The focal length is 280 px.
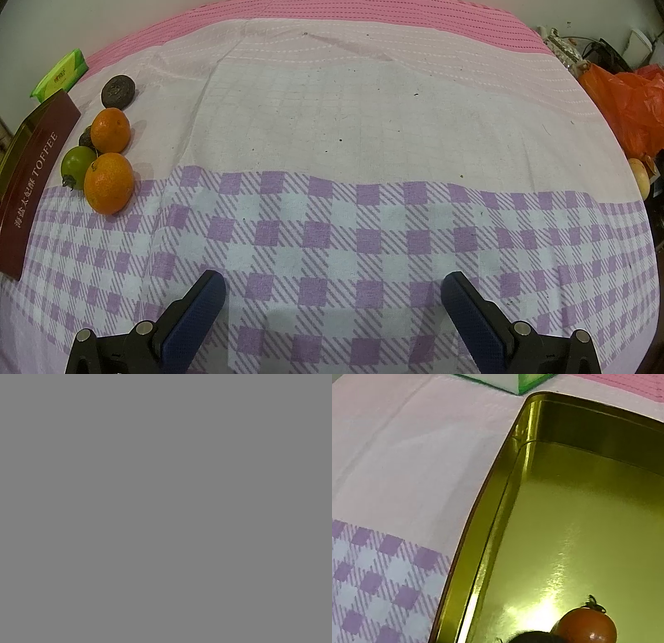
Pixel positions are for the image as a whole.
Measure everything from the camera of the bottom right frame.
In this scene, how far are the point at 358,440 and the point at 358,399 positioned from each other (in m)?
0.086

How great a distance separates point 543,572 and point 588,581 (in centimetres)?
2.7

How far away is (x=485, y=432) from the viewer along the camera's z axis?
0.227 m

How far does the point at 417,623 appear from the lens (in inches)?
5.65

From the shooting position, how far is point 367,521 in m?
0.183

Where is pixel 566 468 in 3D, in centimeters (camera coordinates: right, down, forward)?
(4.7, -3.0, 19.8)

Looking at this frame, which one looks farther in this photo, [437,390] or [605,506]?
[437,390]

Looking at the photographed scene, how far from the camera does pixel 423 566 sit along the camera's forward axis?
0.533ft

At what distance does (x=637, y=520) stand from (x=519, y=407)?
0.470 ft

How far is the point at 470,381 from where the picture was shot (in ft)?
0.908

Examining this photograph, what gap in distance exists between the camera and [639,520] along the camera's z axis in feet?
0.571

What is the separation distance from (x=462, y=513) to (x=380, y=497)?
0.210 feet

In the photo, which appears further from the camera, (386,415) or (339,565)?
(386,415)

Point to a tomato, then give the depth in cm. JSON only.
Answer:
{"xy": [588, 636], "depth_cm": 11.6}

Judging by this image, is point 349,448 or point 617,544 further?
point 349,448

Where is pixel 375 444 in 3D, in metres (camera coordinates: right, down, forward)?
(-0.105, -0.061, 0.229)

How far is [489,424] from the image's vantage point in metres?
0.233

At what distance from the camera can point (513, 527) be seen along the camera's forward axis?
0.172 meters
